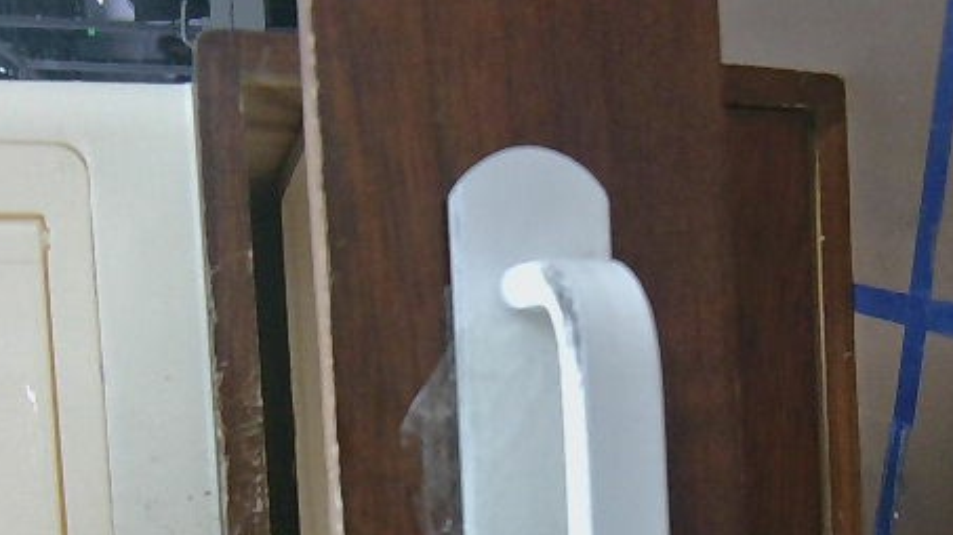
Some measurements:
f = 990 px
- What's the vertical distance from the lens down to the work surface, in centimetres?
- 21.0cm
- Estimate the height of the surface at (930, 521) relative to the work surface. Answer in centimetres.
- 0.0cm
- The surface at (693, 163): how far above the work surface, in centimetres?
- 12.2cm
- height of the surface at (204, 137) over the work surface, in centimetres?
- 20.2cm
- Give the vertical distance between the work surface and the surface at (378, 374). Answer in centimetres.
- 18.1cm
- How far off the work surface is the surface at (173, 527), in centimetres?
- 21.9cm
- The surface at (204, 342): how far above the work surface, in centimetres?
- 20.6cm
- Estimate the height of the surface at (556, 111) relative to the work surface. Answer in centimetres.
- 14.7cm
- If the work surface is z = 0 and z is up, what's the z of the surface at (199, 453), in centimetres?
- 21.0cm
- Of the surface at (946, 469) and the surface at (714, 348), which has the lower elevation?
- the surface at (946, 469)
